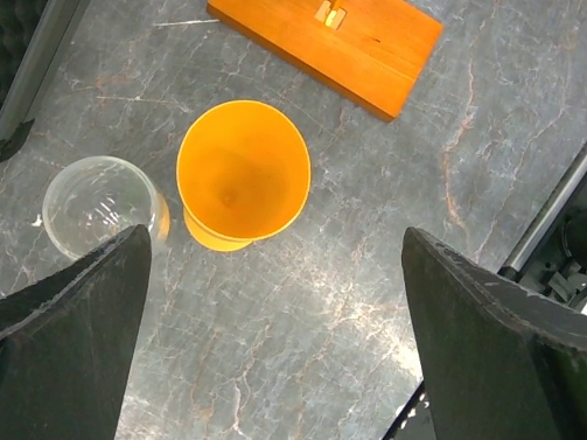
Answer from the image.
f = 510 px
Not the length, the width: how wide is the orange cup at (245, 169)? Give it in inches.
That'd be about 3.2 in.
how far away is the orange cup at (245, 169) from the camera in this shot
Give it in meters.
Around 0.332 m.
